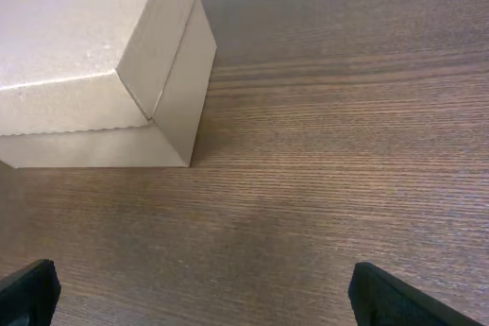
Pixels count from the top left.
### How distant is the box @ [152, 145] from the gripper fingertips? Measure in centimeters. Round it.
13

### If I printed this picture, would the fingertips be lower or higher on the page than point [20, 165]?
lower

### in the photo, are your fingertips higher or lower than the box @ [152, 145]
lower

